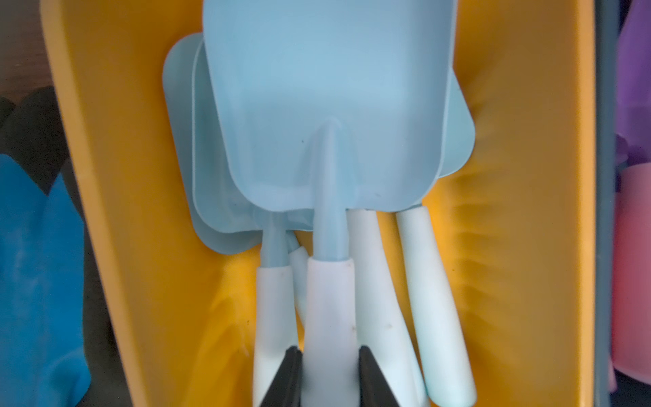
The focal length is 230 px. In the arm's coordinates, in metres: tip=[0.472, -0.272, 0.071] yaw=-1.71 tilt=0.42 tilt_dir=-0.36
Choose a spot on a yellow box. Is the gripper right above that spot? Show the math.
Yellow box: pixel (512, 209)
Where the gripper would land: (326, 350)
Error right in the image ≈ 0.087 m
Error up in the image ≈ 0.055 m
Image right, in the arm's axes = (cos(yaw), sin(yaw)) = (cos(-1.71), sin(-1.71)) = (-0.139, -0.990)
Image up, in the arm's axes = (-sin(yaw), cos(yaw)) = (0.990, -0.139)
Move = error right · image right + error up · image up = 0.087 · (-0.139, -0.990) + 0.055 · (0.990, -0.139) = (0.042, -0.094) m
New position = tip + move = (0.472, -0.272) + (0.042, -0.094) = (0.514, -0.366) m
Distance to move = √(0.042² + (-0.094)²) = 0.103 m
Lined up (within 0.02 m)? 0.103 ≥ 0.02, so no
